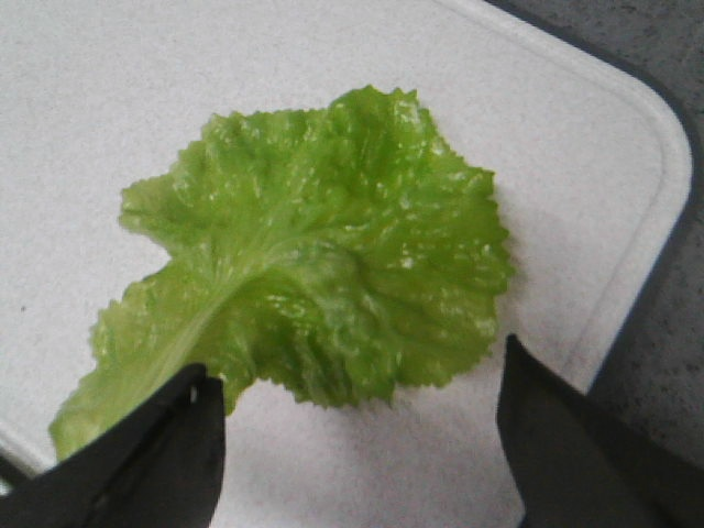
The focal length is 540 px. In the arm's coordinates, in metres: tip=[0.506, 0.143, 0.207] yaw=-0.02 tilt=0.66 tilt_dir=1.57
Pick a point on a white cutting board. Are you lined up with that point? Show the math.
White cutting board: pixel (111, 85)
Going straight down, the gripper lands at: (365, 406)
Offset right in the image ≈ -0.096 m
Offset up in the image ≈ 0.123 m
Image right, in the arm's axes = (cos(yaw), sin(yaw)) = (cos(-0.02), sin(-0.02)) = (1.000, -0.020)
Image up, in the arm's axes = (-sin(yaw), cos(yaw)) = (0.020, 1.000)
Move = offset right × image right + offset up × image up = -0.096 × (1.000, -0.020) + 0.123 × (0.020, 1.000) = (-0.094, 0.125) m
Goal = tip + move = (0.506, 0.143) + (-0.094, 0.125) = (0.412, 0.268) m
Distance to move = √((-0.094)² + 0.125²) = 0.156 m
Lined up (within 0.02 m)? 0.156 ≥ 0.02, so no
